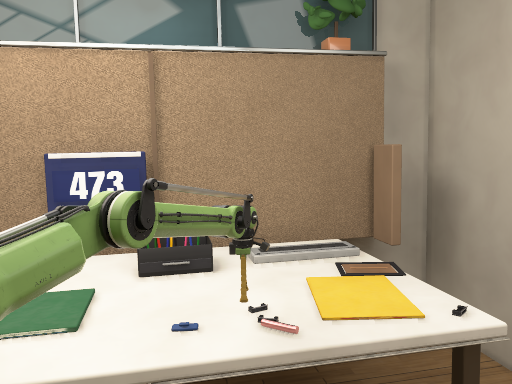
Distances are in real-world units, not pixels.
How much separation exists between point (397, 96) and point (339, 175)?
2.568ft

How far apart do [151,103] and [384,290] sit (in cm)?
172.4

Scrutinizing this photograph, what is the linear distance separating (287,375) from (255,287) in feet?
3.20

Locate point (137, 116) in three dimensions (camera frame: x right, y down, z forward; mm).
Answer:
(-723, -460, 2659)

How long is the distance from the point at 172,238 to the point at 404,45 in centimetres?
219.5

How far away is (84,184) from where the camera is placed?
99.31 inches

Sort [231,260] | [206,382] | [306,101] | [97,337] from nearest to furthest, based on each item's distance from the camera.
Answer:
[97,337]
[231,260]
[206,382]
[306,101]

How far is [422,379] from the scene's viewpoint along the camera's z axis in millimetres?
2507

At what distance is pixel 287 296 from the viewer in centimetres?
177.6

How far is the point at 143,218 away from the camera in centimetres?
87.0

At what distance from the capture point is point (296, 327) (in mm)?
1411

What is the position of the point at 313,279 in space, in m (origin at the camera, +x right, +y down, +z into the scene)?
(0.258, 0.392, 1.954)

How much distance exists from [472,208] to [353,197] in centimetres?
76.0

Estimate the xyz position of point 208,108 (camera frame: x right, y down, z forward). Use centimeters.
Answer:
(-29.9, -52.6, 274.6)

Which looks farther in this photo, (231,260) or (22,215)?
(22,215)

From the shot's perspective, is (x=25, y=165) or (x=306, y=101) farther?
(x=306, y=101)

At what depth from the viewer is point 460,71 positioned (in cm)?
289.9

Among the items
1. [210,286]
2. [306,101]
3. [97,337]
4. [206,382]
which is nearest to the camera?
[97,337]

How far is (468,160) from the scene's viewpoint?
2860mm

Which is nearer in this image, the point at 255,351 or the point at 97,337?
the point at 255,351

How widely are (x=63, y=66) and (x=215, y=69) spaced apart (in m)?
0.89

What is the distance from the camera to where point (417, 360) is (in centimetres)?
272.9

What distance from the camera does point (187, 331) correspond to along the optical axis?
145.6cm
